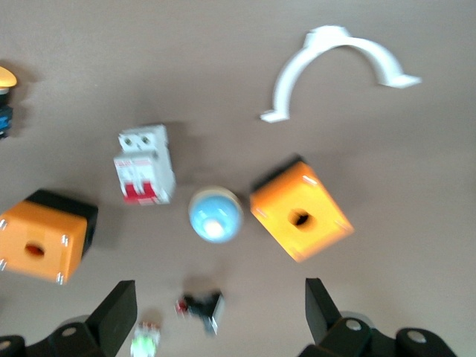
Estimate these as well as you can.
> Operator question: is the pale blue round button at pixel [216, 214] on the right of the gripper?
No.
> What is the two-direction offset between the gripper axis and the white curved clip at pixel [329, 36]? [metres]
0.097 m to the right; 0.181 m up.
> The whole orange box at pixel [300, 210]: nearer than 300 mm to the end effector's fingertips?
Yes.
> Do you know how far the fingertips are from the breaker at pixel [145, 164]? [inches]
6.1 in.
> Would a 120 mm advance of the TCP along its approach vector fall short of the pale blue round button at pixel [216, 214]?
Yes.
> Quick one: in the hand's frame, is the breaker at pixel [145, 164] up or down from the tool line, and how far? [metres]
0.061 m up.
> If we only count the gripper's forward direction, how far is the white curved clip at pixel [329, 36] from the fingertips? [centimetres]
12.7 cm.
